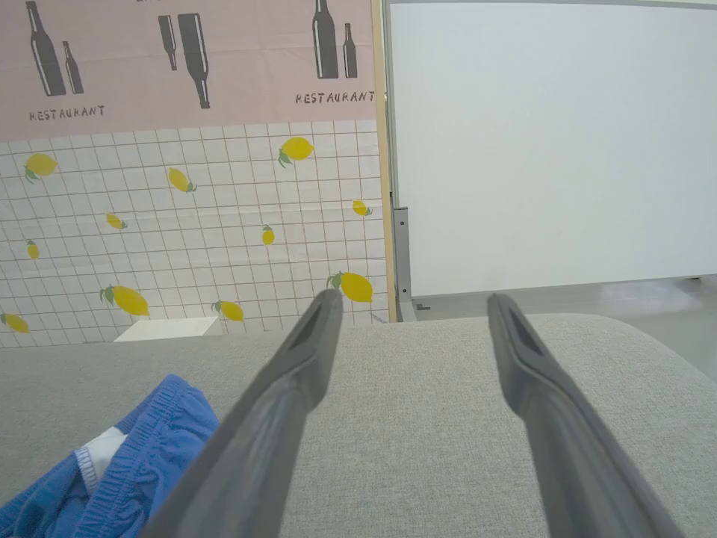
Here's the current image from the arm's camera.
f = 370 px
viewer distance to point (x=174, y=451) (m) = 0.239
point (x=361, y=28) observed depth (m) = 0.773
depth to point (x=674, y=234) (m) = 1.022
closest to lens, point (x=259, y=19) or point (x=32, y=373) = point (x=32, y=373)
